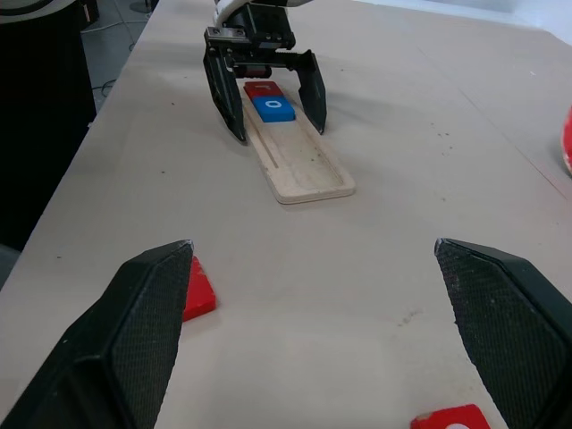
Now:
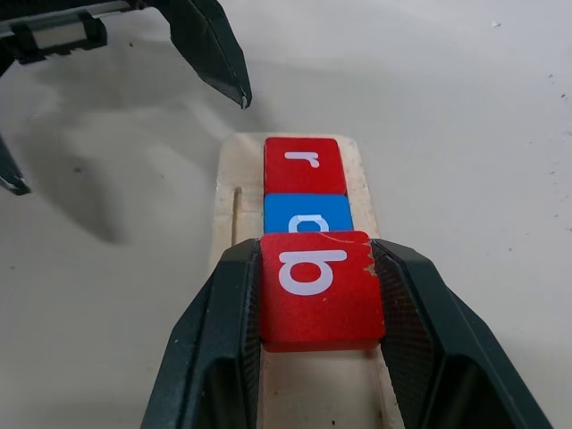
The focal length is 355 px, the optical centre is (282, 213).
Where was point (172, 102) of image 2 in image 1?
[202, 137]
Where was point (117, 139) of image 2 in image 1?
[174, 158]
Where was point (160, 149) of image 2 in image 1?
[203, 162]
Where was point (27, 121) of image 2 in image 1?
[114, 149]
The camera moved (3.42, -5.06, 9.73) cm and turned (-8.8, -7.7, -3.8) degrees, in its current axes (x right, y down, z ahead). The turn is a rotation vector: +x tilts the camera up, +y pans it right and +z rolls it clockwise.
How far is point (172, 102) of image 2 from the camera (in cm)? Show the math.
In image 1: (202, 137)
Lens distortion: small
With the camera's turn undone = (202, 137) rotated by (8.8, 7.7, 3.8) degrees = (256, 76)
Disparity in x = 256 - 172 = 84 px
Pixels from centre = 256 - 282 = -26 px
Depth = (focal length * move right - pixels from centre * move ahead) / disparity = (355 * 3.42 - (-26) * 9.73) / 84 = (1214.1 - (-252.98)) / 84 = 1467.08 / 84 = 17.5 cm
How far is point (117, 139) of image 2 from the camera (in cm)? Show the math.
In image 1: (174, 158)
Lens distortion: small
With the camera's turn undone = (174, 158) rotated by (8.8, 7.7, 3.8) degrees = (227, 97)
Disparity in x = 227 - 117 = 110 px
Pixels from centre = 227 - 282 = -55 px
Depth = (focal length * move right - pixels from centre * move ahead) / disparity = (355 * 3.42 - (-55) * 9.73) / 110 = (1214.1 - (-535.15)) / 110 = 1749.25 / 110 = 15.9 cm
